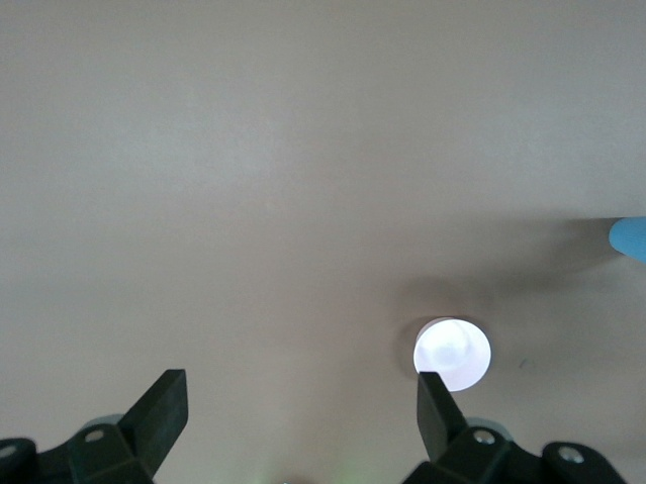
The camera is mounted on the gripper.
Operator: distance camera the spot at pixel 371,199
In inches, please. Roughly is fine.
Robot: 24 in
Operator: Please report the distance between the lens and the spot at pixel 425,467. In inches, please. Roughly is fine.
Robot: 3 in
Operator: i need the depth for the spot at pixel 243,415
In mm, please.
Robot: 686 mm
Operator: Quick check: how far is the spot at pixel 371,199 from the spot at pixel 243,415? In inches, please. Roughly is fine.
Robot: 17 in
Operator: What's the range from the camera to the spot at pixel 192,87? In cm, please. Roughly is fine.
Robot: 60 cm
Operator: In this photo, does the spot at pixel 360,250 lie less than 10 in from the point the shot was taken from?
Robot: no
